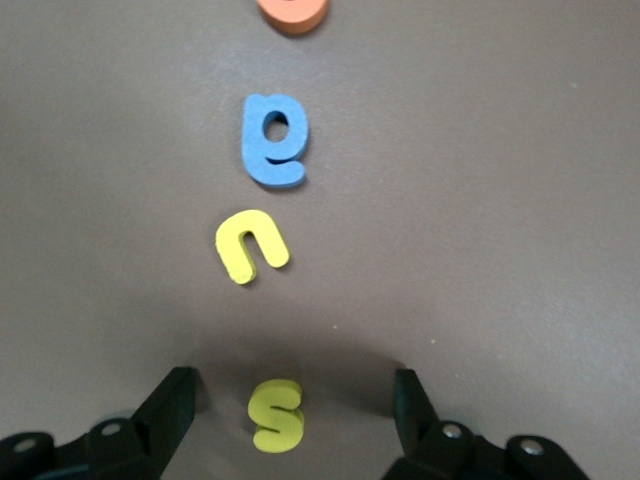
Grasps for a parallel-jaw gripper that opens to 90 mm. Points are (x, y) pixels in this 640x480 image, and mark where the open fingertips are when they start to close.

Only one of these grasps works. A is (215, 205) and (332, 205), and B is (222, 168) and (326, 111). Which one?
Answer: B

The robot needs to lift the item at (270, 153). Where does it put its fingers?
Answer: [[217, 143], [334, 147]]

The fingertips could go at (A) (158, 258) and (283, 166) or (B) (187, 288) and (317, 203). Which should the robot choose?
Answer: B

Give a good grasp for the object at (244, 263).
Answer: [[198, 271], [305, 216]]

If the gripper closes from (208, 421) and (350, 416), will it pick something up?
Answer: Yes

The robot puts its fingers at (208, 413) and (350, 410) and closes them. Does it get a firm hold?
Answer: Yes

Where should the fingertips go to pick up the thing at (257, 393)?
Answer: [[225, 414], [332, 407]]

